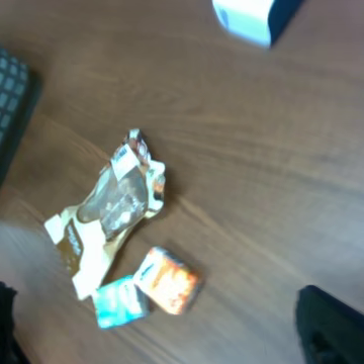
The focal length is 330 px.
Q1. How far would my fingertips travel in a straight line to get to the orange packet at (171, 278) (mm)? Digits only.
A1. 310

